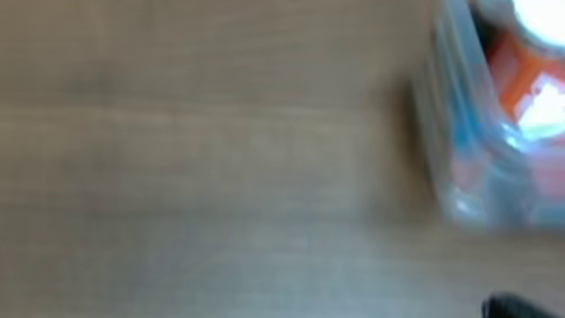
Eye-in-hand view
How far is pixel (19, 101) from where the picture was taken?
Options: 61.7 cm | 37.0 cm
37.0 cm

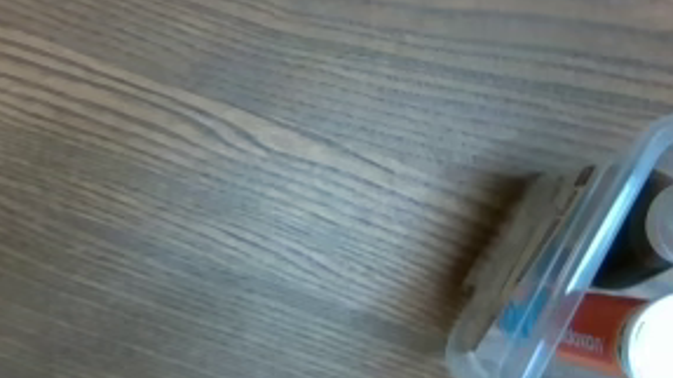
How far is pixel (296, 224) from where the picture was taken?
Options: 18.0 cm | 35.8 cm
35.8 cm

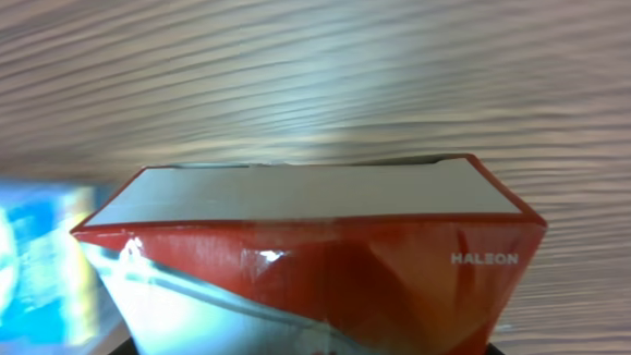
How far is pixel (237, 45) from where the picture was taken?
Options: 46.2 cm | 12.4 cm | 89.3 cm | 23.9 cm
23.9 cm

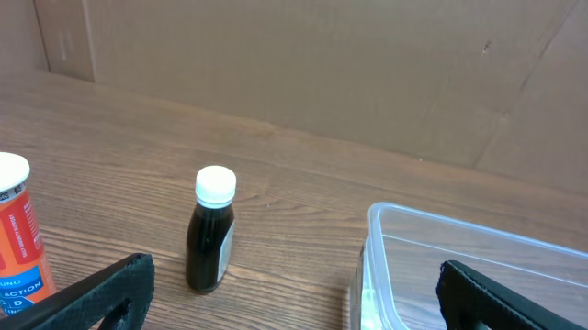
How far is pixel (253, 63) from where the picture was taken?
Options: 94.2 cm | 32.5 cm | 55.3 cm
55.3 cm

